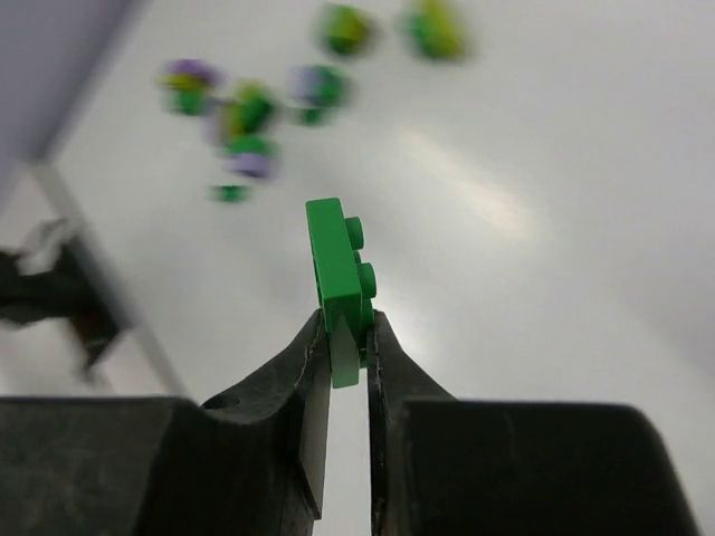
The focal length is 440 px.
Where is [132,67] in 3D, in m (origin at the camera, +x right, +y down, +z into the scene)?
(-0.374, -0.317, 0.694)

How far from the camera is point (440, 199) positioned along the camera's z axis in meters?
0.417

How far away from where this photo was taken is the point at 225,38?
59.4 cm

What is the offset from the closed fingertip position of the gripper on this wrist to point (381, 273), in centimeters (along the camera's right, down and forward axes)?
(2.0, -1.1, 28.7)

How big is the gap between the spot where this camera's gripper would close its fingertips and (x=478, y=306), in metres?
0.259

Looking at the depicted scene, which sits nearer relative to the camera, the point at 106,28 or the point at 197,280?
the point at 197,280

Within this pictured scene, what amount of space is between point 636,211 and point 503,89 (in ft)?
0.523

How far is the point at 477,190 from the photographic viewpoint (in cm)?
40.1

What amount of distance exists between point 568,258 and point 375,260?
17.7 centimetres

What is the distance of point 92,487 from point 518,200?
0.390m

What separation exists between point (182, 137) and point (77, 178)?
10.33 inches

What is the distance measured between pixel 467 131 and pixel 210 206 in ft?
1.117

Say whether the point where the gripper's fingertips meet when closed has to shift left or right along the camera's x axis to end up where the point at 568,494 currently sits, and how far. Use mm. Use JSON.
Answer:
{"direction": "right", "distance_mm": 19}

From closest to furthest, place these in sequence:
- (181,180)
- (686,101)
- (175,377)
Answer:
(686,101)
(175,377)
(181,180)

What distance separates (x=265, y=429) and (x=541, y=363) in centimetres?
34.6

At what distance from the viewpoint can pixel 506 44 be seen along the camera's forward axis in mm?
405

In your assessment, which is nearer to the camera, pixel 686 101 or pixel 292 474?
pixel 292 474

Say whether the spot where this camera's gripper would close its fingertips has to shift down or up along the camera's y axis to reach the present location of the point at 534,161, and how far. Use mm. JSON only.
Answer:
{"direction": "up", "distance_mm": 109}

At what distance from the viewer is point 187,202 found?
1.947 ft

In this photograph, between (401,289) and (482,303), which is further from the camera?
(401,289)

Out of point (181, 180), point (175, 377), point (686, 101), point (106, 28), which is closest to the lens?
point (686, 101)

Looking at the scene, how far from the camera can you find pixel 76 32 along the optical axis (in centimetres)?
63.9

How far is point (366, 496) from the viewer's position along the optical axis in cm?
41.3

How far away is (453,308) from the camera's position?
39.7cm

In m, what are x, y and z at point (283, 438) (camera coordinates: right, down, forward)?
(-0.012, 0.025, 0.062)

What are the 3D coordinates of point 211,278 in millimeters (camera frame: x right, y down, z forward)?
(-195, 16, 552)

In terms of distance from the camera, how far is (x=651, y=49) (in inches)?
13.66
